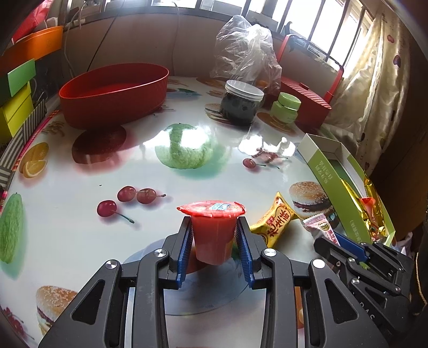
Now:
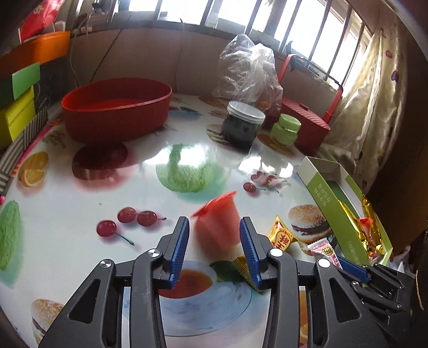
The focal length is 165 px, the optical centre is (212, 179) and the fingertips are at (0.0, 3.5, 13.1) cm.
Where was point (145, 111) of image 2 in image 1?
[142, 94]
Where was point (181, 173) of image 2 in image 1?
[180, 151]
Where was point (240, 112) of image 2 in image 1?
[238, 90]
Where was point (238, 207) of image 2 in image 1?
[237, 183]
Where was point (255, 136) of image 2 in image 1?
[254, 114]
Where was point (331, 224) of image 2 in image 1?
[333, 202]
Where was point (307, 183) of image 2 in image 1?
[308, 160]
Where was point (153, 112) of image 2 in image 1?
[150, 93]
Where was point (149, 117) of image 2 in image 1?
[147, 99]
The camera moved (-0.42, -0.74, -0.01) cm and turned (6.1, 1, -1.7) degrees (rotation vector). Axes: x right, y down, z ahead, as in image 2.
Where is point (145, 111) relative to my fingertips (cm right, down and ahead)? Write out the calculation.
In image 1: (142, 94)
Lens distortion: too large to triangulate
Depth: about 20.5 cm
Right of the camera: about -9.6 cm
Down from the camera: about -9.6 cm
Offset = (right, down, depth) - fingertips = (-9.6, -9.6, 20.5) - (0.0, 3.5, 13.1) = (-9.6, -13.1, 7.4) cm
Between the fingers? no
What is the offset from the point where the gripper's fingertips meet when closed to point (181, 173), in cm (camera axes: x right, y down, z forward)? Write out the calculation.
In image 1: (180, 151)
Lens distortion: small
With the camera's turn undone = (180, 151) rotated by (-6.1, -1, 1.7) degrees = (178, 168)
Disparity in y = 168 - 173 = -5 px, too small to triangulate
Depth: about 20.0 cm
Right of the camera = (x - centre x) * depth / focal length = (181 - 212) * 20.0 / 165 = -3.8 cm
Down from the camera = (y - centre y) * depth / focal length = (173 - 179) * 20.0 / 165 = -0.7 cm
Offset = (right, down, depth) - fingertips = (-3.8, -0.7, 20.0) - (0.0, 3.5, 13.1) = (-3.8, -4.2, 6.9) cm
Between the fingers? no
